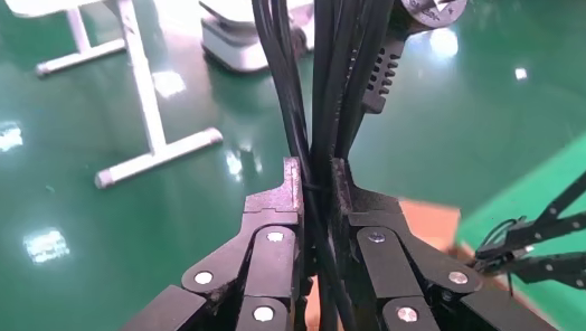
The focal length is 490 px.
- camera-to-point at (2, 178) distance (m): 1.8
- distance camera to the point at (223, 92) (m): 2.2
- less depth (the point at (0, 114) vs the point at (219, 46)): point at (0, 114)
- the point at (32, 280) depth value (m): 1.4
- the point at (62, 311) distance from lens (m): 1.4
